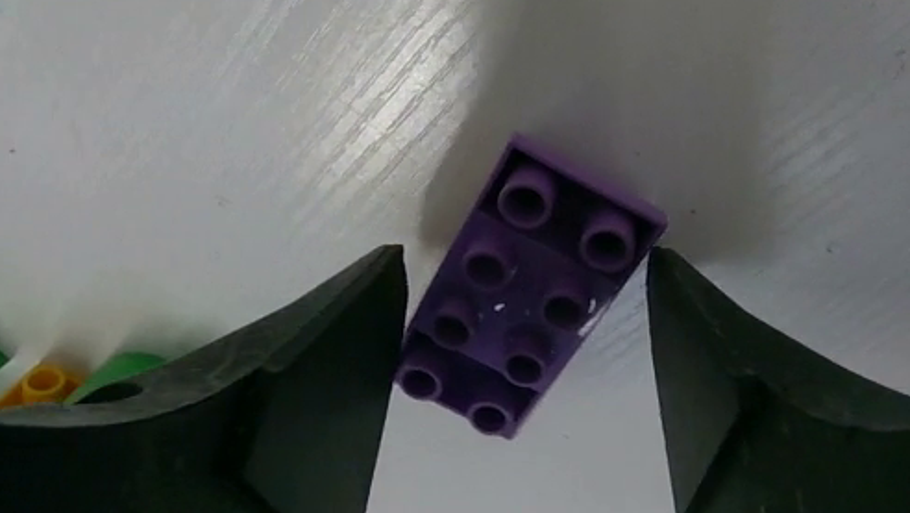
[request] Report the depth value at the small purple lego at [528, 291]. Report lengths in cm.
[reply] Approximately 13.6 centimetres.
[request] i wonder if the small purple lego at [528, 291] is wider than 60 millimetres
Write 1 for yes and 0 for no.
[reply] 0
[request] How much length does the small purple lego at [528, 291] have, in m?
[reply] Approximately 0.054 metres.
